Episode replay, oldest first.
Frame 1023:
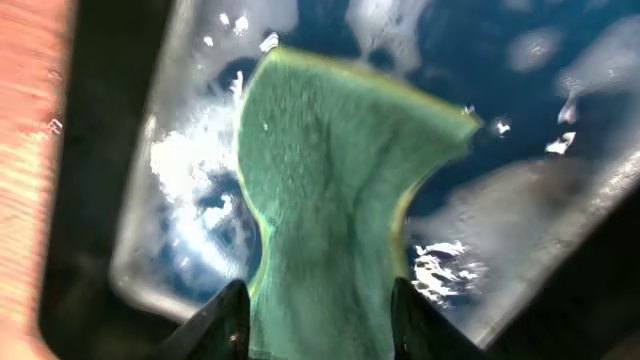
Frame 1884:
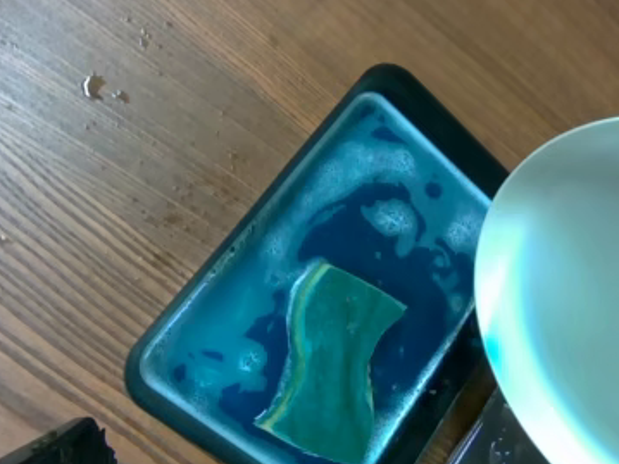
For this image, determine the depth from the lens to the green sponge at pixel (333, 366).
The green sponge at pixel (333, 366) has a depth from the camera of 378 millimeters.
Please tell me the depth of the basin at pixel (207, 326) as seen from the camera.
From the lens, the basin at pixel (207, 326) is about 364 millimeters away.
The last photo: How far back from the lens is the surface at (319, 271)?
The estimated depth of the surface at (319, 271) from the camera is 382 millimeters.
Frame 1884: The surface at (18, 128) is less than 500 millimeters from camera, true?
yes
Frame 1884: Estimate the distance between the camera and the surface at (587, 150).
From where the picture was taken, the surface at (587, 150) is about 193 millimeters away.
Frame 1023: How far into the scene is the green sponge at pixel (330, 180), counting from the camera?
The green sponge at pixel (330, 180) lies at roughly 116 millimeters from the camera.
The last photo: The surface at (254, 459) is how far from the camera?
In camera coordinates, the surface at (254, 459) has a depth of 364 millimeters.
